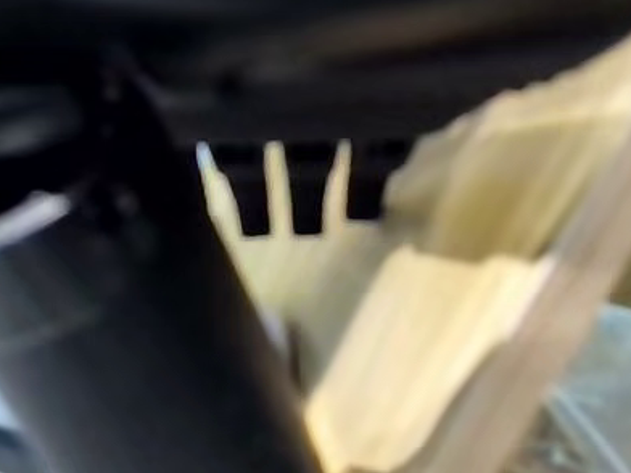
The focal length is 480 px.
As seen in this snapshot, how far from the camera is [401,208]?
0.16 meters

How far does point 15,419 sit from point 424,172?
0.432 feet

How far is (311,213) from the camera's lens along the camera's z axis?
6.37 inches

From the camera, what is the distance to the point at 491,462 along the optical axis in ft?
0.33

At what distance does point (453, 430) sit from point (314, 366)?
0.251 feet

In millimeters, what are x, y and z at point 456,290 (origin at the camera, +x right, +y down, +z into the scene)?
(34, 13, 117)

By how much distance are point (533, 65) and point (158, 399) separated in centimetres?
6.0

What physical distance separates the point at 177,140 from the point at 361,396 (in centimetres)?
9.4

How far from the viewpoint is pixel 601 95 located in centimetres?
10.1

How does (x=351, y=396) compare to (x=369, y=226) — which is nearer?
(x=351, y=396)

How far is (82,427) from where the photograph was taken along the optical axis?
0.06 meters

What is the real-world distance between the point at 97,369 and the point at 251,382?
0.076 feet

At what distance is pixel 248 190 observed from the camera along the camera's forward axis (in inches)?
5.60

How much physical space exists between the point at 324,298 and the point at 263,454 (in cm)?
11.8

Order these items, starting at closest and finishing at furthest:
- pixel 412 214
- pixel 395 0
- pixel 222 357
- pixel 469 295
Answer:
pixel 395 0 < pixel 222 357 < pixel 469 295 < pixel 412 214

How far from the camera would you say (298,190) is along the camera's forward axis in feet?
0.48

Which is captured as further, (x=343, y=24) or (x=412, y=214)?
(x=412, y=214)

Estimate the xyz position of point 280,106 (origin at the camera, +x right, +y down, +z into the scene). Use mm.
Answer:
(-4, -16, 61)

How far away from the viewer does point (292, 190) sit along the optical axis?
147 millimetres

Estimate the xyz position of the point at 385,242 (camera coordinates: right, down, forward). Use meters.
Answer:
(0.024, 0.002, 0.166)

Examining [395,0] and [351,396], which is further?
[351,396]

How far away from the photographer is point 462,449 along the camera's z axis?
0.326 ft

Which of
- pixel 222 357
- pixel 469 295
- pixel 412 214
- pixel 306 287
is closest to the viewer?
pixel 222 357
